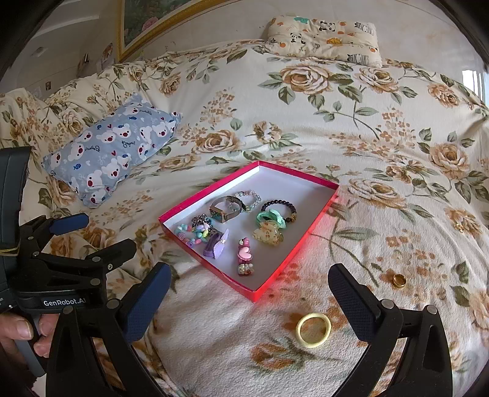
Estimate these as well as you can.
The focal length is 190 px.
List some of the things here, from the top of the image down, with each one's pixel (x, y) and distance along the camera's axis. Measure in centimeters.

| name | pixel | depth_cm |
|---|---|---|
| blue pillow | [93, 164] | 44.7 |
| green hair tie | [273, 214] | 30.7 |
| wristwatch | [220, 215] | 31.1 |
| colorful bead bracelet | [179, 231] | 30.0 |
| purple bow hair clip | [215, 246] | 24.9 |
| pink hair clip | [245, 267] | 23.4 |
| gold ring | [399, 281] | 17.9 |

